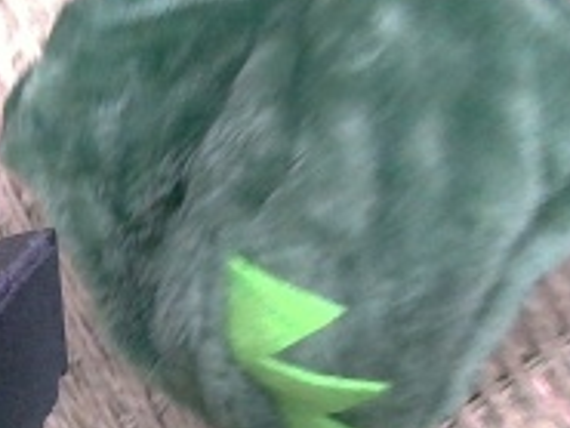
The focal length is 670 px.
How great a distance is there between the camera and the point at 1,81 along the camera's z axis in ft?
0.74

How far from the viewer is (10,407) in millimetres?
81

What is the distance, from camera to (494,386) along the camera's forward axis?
7.96 inches

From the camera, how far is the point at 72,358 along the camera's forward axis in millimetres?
204

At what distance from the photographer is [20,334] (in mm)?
83

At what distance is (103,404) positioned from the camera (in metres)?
0.20

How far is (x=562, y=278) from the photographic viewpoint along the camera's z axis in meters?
0.21

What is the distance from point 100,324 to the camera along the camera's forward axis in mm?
207
